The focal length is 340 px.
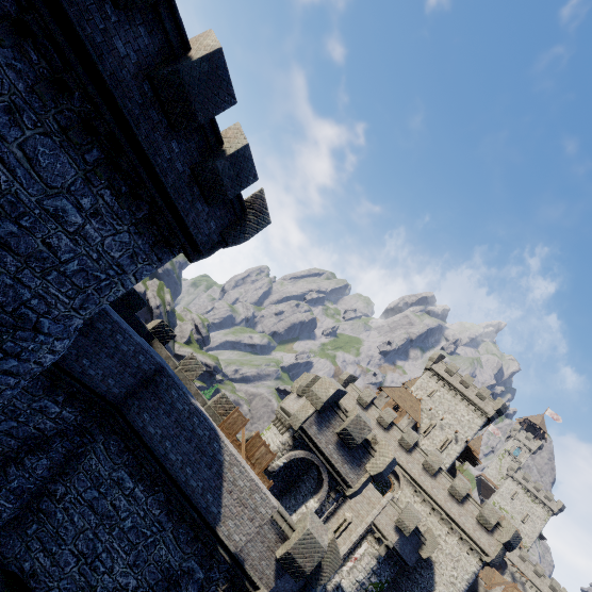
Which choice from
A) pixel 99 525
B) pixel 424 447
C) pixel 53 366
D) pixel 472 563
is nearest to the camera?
pixel 53 366

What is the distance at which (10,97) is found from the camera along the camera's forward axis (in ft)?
21.1

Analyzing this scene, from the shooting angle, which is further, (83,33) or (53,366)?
(53,366)

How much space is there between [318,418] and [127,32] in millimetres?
20118

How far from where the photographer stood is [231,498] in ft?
51.7

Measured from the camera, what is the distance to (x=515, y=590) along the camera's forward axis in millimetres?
61012

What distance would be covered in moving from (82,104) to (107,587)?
716 inches

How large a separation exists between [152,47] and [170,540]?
18283 mm

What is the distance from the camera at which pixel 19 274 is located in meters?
8.58

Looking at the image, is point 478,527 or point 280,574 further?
point 478,527

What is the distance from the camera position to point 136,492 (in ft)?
50.5

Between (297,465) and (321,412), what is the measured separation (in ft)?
20.6

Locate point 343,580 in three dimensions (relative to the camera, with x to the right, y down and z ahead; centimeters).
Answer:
(388, 2360, 2979)

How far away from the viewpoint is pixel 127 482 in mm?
15378

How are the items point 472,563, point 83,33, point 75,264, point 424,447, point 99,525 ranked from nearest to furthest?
point 83,33 → point 75,264 → point 99,525 → point 472,563 → point 424,447

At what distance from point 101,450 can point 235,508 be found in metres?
6.51

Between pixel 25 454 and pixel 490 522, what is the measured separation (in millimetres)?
37504

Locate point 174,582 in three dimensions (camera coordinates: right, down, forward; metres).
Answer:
(-5.26, 12.24, 15.15)

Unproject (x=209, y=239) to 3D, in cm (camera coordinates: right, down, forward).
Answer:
(-300, -199, 1155)

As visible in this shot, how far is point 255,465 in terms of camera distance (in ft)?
64.0

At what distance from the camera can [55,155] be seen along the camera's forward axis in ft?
24.7

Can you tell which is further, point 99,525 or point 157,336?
point 157,336

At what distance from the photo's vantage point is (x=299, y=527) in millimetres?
16112
